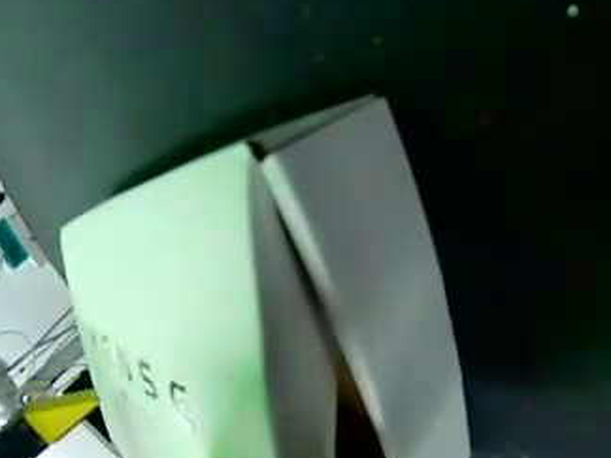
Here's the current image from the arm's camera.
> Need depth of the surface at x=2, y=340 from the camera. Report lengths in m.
2.231 m
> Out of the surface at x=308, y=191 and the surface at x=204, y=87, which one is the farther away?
the surface at x=204, y=87
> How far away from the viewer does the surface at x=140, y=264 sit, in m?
0.118 m
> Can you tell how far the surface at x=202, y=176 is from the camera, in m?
0.083 m
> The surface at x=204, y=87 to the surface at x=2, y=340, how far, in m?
3.153 m
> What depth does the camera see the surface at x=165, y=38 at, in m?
0.122 m
